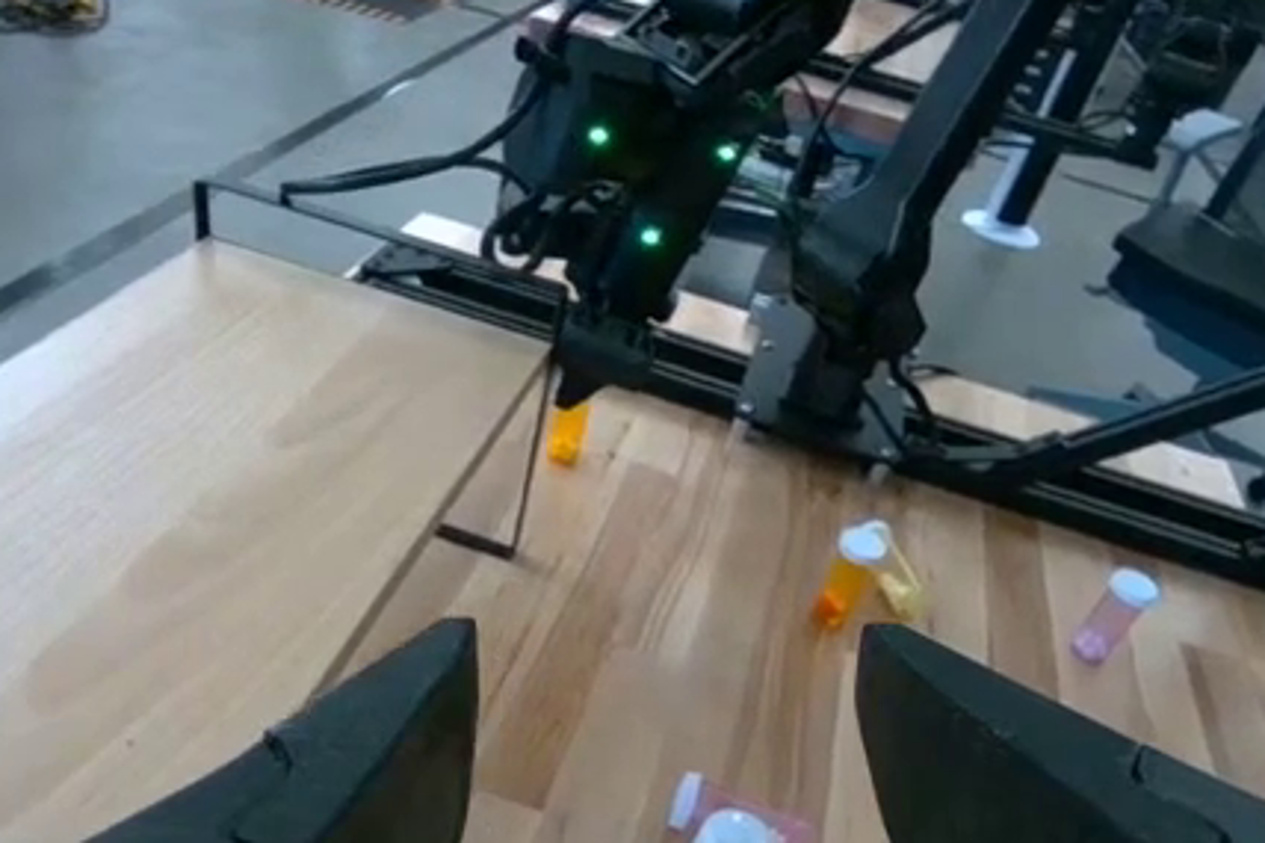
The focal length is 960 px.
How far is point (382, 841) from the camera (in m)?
0.071
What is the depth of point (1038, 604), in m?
0.629
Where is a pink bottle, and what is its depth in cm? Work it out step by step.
Pixel: (1130, 596)
Edges: (1077, 655), (1146, 574)
Apparent size = √((1146 − 1077)² + (655 − 574)²) = 106 px
Physical size ≈ 6.6 cm
Depth = focal length × physical size ÷ apparent size = 960 × 6.6 ÷ 106 = 59.8 cm
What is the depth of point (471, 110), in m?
3.405
